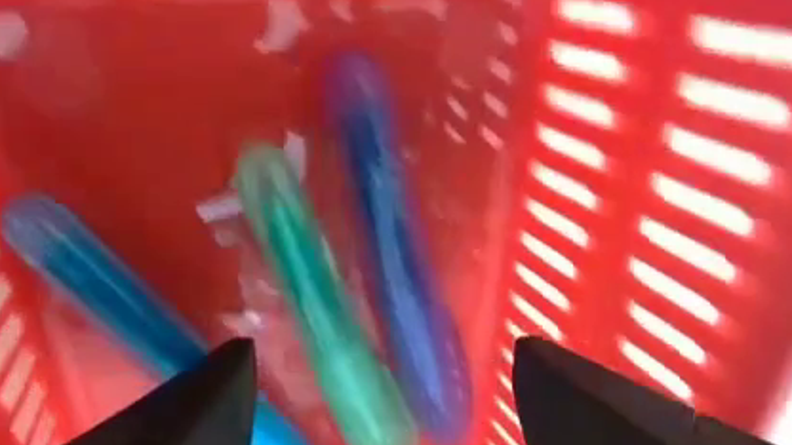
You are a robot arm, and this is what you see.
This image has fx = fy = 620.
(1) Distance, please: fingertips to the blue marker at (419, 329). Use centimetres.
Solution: 1.4 cm away.
